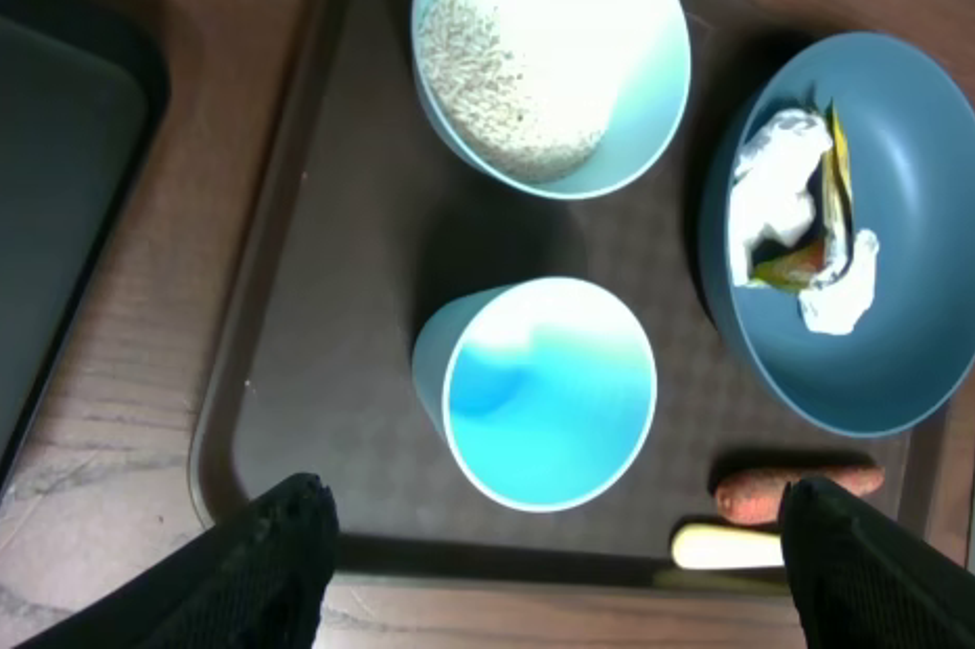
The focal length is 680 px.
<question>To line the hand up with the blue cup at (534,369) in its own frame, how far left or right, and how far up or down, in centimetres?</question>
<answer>0.9 centimetres left and 9.8 centimetres down</answer>
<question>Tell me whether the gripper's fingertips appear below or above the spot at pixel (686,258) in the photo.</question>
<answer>Below</answer>
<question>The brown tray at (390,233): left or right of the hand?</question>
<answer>Left</answer>
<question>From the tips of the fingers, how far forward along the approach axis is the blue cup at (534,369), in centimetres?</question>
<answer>About 18.0 centimetres</answer>
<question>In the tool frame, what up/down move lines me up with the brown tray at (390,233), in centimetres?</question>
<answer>3.7 centimetres down</answer>
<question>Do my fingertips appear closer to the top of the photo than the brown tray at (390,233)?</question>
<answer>No</answer>
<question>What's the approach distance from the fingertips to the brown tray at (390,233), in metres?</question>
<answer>About 0.189 metres</answer>
